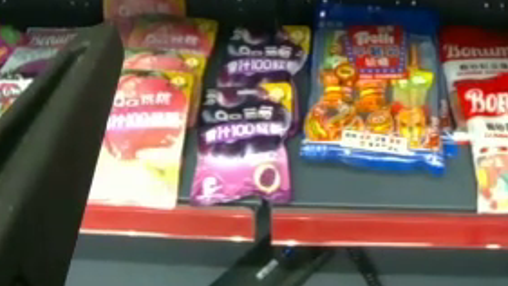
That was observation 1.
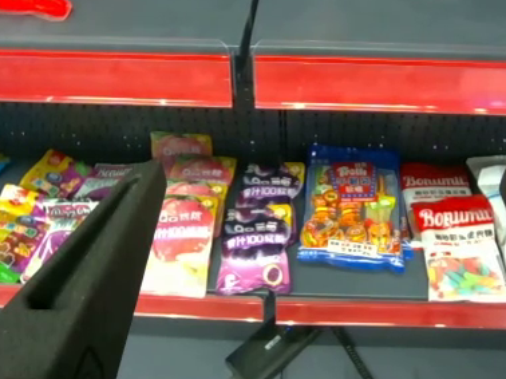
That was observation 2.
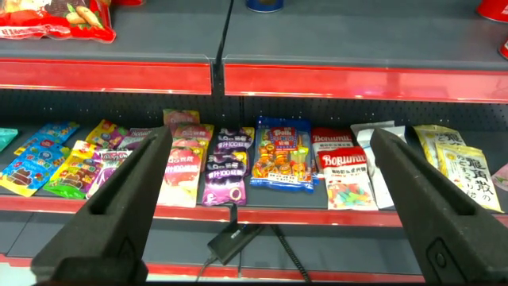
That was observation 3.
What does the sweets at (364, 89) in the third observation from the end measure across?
Somewhere near 6.2 inches.
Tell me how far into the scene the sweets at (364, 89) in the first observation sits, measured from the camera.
About 27.9 inches.
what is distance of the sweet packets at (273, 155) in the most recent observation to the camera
It's roughly 27.9 inches from the lens.
